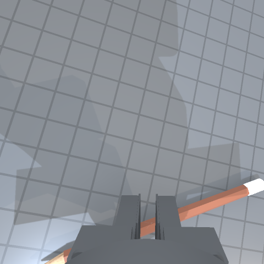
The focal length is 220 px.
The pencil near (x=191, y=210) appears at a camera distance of 0.120 m.
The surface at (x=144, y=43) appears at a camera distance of 0.136 m.
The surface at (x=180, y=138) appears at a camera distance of 0.132 m.
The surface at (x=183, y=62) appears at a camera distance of 0.139 m.
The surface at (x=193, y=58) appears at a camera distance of 0.141 m.
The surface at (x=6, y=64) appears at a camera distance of 0.121 m.
